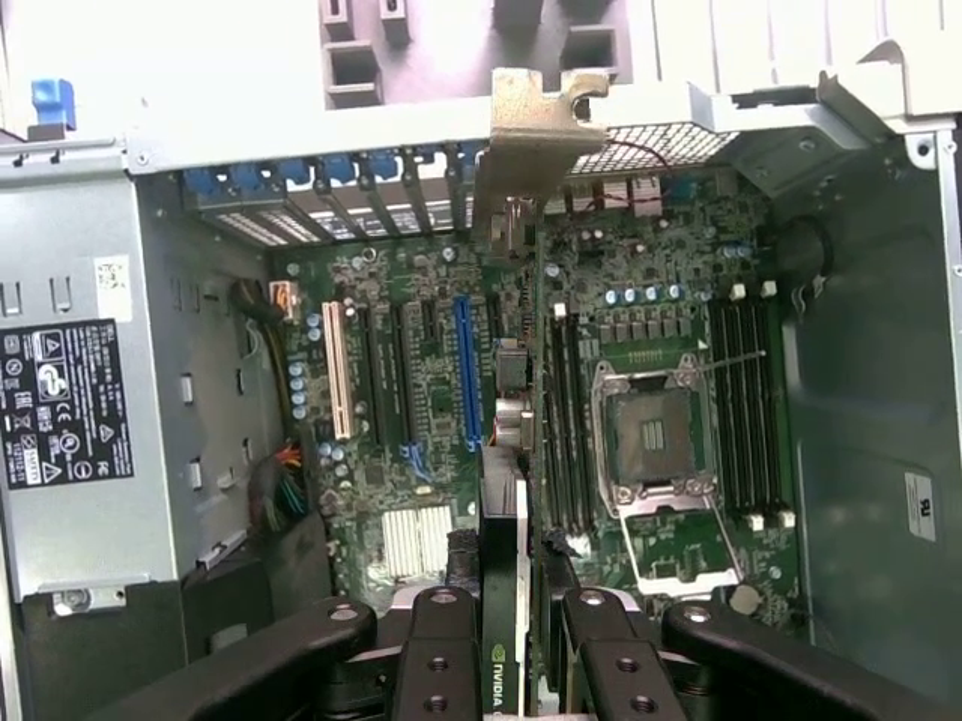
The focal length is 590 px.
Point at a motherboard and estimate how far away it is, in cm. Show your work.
Position in the image: (639, 316)
Opposite edges: (306, 459), (784, 392)
Span in pixels = √((784 - 306)² + (459 - 392)²) = 483 px
Physical span ≈ 31.1 cm
Distance = focal length · physical span / span in pixels = 590 · 31.1 / 483 = 38.0 cm
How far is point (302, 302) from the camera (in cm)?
37.9
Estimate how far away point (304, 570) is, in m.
0.315
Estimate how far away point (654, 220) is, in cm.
38.2
